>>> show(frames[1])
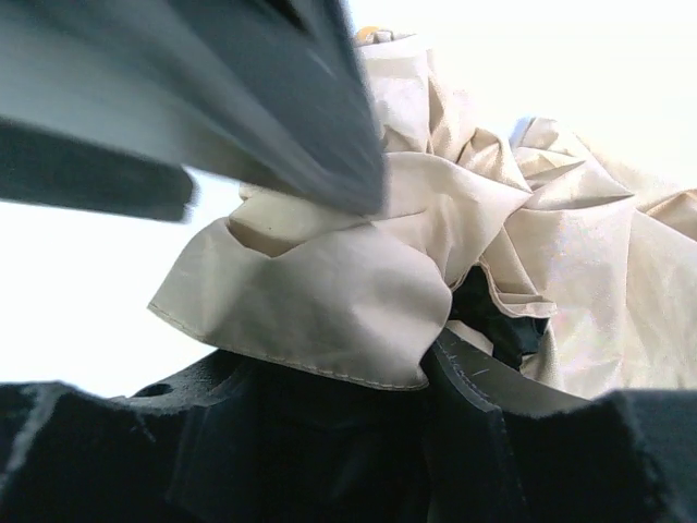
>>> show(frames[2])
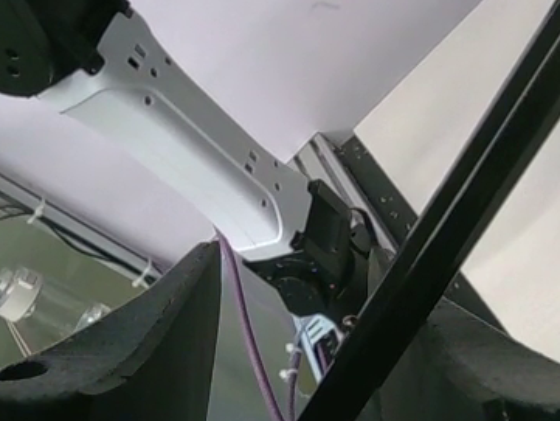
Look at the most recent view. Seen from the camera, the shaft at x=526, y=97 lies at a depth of 7.2 cm.
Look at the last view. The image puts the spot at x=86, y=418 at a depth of 6.2 cm.
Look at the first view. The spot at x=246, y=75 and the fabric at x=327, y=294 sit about 4.6 cm from each other.
